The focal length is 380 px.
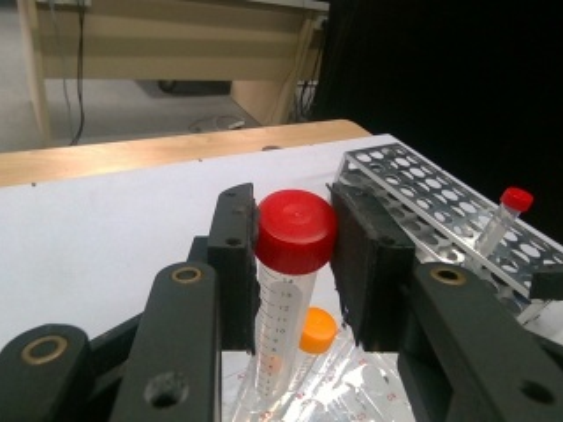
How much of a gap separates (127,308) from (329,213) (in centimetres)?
25.3

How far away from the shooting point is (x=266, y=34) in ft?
5.751

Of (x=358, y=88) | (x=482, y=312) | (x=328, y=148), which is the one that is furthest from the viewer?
(x=358, y=88)

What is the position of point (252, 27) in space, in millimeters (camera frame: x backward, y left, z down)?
(-1695, 131, -822)

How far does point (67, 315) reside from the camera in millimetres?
283

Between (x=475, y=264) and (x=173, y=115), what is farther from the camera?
(x=173, y=115)

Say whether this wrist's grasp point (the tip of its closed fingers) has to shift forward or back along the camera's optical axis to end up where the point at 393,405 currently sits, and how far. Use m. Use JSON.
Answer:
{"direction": "forward", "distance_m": 0.109}

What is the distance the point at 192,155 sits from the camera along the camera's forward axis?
1.796 feet

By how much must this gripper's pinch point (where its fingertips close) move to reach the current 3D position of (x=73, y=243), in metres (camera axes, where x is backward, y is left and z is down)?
(-0.228, 0.195, 0.028)

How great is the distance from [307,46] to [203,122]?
2.262 feet

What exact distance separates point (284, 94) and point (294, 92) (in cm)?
5.7

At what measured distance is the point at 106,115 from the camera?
1.932 metres

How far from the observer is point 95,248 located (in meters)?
0.342

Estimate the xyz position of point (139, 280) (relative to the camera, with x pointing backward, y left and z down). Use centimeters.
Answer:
(-32.8, 12.5, 6.1)

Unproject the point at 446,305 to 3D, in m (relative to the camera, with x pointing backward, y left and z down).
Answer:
(-0.066, -0.028, 0.016)

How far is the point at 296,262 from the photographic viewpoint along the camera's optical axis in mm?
99

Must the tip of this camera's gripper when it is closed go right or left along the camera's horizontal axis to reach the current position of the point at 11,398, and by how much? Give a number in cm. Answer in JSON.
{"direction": "left", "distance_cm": 3.6}

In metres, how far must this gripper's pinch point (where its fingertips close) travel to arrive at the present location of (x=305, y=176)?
0.431

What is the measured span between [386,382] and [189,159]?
0.403m

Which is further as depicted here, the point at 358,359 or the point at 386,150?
the point at 386,150

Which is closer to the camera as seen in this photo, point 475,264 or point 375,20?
point 475,264

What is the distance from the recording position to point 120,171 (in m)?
0.444

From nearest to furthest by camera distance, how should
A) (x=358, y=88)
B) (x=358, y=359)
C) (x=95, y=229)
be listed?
(x=358, y=359) < (x=95, y=229) < (x=358, y=88)

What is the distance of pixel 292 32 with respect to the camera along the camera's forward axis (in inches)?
71.18

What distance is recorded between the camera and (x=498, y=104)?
1.112m

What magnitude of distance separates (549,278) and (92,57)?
1581mm

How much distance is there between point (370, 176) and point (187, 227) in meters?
0.212
